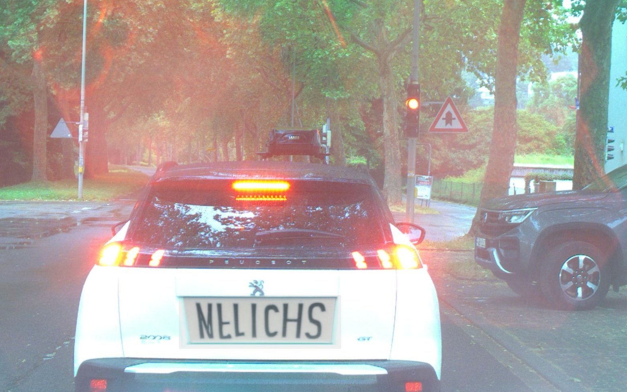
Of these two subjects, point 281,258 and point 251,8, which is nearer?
point 281,258

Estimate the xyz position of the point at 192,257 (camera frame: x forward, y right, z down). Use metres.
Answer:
(6.27, -0.55, 0.28)

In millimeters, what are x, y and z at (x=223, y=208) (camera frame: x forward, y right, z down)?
(6215, -403, 53)

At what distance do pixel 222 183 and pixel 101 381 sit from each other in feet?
3.41

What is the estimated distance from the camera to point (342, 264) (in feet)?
20.4

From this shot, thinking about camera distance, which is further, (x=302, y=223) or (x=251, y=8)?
(x=251, y=8)

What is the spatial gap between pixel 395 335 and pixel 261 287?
2.17 feet

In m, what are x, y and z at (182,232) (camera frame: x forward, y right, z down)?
(6.16, -0.58, 0.16)

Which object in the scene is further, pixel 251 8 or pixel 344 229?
pixel 251 8

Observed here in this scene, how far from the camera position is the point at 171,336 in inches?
244

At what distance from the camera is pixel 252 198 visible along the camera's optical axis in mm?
6276

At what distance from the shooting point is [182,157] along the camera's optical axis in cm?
622

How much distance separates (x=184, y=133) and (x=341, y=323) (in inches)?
43.3

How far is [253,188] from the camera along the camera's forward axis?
6.20 meters

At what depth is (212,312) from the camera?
6.17m

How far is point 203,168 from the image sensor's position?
20.3 feet

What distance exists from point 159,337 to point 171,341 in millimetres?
57

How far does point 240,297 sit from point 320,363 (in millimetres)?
461

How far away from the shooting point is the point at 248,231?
20.4 feet

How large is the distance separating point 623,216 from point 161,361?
32.4ft

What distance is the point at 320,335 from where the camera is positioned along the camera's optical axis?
6.14m
